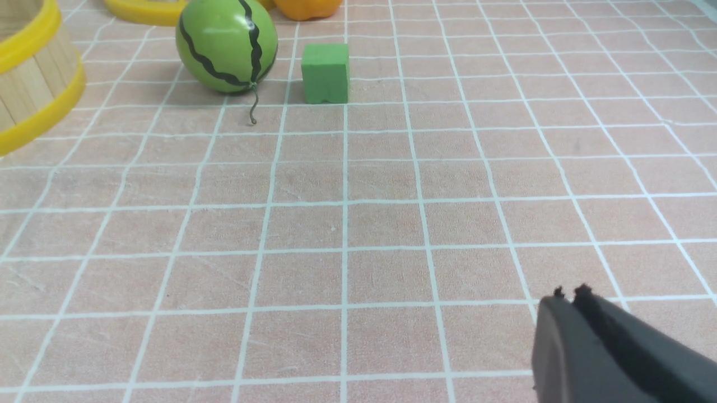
Out of the surface at (215, 97) and the surface at (189, 255), closest to the camera is the surface at (189, 255).
The image puts the green cube at pixel (325, 73) at a depth of 397 mm.
Weighing the surface at (268, 344) against the green striped ball at pixel (227, 44) for camera distance, the nearer is the surface at (268, 344).
The surface at (652, 170) appears at a camera distance of 347 mm.
The range from the camera to the surface at (107, 24) is 522 mm.
The surface at (633, 178) is at a depth of 341 mm.
